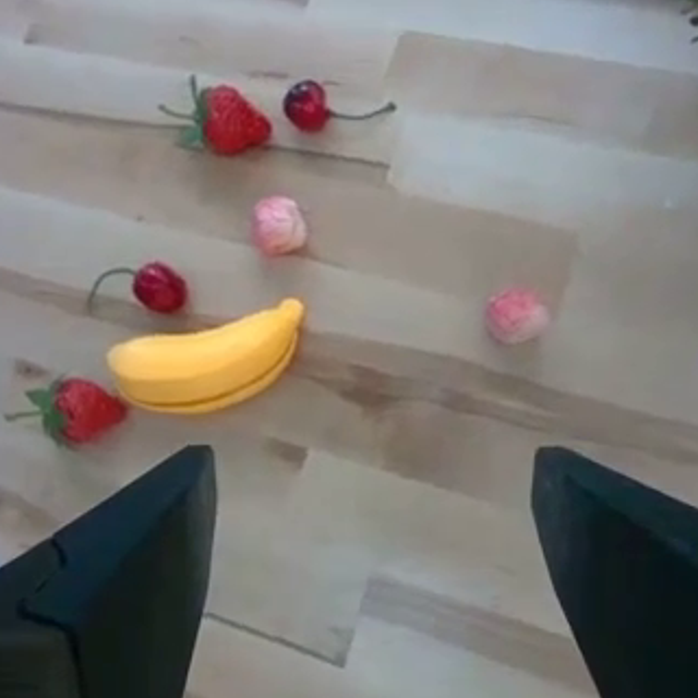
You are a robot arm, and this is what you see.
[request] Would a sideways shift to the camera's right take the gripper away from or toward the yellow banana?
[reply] away from
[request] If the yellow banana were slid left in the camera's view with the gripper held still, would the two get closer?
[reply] no
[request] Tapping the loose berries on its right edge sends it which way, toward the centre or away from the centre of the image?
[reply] away from the centre
